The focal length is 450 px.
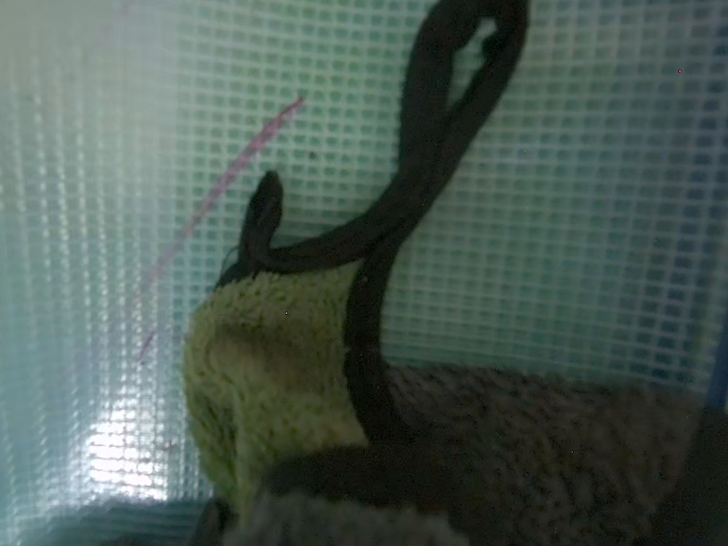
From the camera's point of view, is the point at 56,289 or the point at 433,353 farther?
the point at 433,353

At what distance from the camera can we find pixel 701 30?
0.317 feet

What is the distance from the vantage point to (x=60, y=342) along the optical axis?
0.086 metres

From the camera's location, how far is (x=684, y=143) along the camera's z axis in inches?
3.99

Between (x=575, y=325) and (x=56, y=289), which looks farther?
(x=575, y=325)

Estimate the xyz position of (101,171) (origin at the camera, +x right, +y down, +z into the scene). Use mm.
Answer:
(-53, -20, 82)

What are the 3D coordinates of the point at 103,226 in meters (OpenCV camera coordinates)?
(-0.054, -0.009, 0.084)

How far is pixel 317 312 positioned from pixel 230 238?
0.023 metres

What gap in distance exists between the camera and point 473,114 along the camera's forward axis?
0.095 m

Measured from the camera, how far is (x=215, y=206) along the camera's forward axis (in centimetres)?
8.8

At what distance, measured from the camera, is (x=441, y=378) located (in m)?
0.103

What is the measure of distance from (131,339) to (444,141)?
2.99 inches

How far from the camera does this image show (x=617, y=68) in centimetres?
9.8

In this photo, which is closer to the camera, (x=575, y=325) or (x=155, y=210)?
(x=155, y=210)

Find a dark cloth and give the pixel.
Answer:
(554,450)

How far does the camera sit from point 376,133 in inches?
3.72

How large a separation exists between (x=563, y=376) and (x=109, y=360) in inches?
3.90

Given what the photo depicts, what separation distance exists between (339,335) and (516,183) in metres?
0.045
